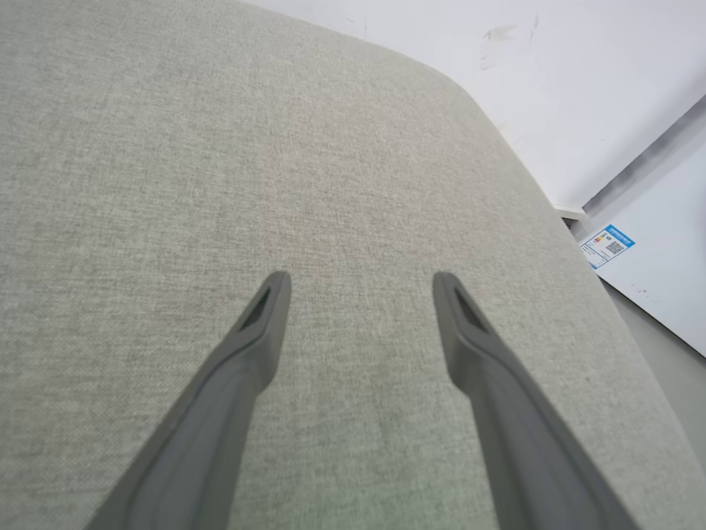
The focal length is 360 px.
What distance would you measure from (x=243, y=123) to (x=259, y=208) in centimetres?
5.9

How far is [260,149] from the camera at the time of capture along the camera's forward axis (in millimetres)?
183

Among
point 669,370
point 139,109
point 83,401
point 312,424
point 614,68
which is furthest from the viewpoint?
point 669,370

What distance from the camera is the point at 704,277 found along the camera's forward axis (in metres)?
0.758

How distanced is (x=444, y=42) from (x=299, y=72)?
38.8 cm

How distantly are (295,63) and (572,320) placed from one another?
248 millimetres

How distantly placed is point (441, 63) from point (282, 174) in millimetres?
492

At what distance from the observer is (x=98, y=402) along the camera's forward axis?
0.104 metres

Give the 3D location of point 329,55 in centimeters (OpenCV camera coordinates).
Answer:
(-1.9, -16.8, 28.7)

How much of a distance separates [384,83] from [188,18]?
149 mm

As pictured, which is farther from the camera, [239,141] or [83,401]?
[239,141]

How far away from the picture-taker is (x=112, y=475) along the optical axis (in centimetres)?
9.7

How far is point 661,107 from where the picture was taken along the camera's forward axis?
67.7 cm

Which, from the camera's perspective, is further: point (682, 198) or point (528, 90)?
point (682, 198)

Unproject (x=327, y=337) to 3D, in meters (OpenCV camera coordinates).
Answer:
(-0.010, 0.028, 0.142)

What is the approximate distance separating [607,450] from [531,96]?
2.062ft

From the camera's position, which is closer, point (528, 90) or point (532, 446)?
point (532, 446)

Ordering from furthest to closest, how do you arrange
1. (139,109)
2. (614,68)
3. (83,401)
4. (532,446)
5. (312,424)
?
1. (614,68)
2. (139,109)
3. (312,424)
4. (83,401)
5. (532,446)

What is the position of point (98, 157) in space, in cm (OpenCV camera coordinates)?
(-10.3, -4.4, 14.5)

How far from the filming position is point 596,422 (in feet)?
0.572

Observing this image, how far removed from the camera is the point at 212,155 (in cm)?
16.8

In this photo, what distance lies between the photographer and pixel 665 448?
0.185 m

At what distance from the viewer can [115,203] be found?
5.37 inches
